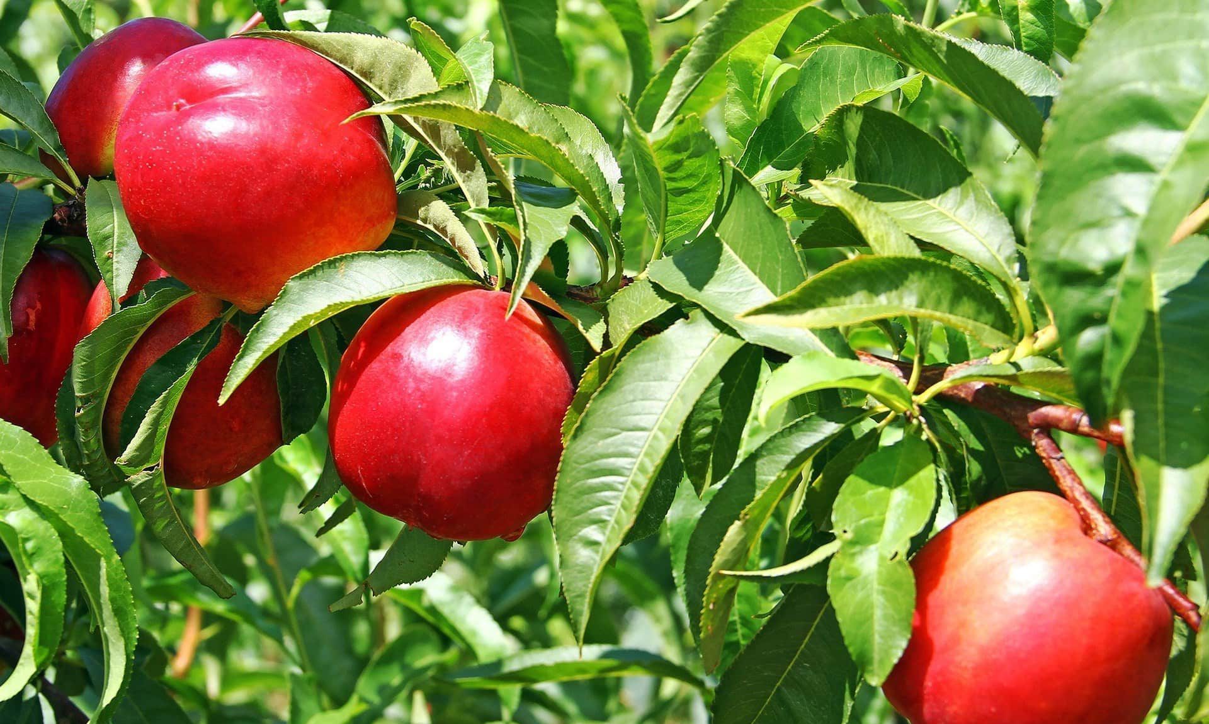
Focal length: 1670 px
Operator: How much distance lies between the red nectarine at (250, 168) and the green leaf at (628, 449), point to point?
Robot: around 127 mm
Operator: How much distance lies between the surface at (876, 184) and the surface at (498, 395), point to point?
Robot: around 118 mm
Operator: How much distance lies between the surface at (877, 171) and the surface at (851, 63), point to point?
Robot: around 55 mm
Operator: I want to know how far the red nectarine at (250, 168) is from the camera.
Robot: around 444 mm
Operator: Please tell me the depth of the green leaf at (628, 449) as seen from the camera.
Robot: around 418 mm
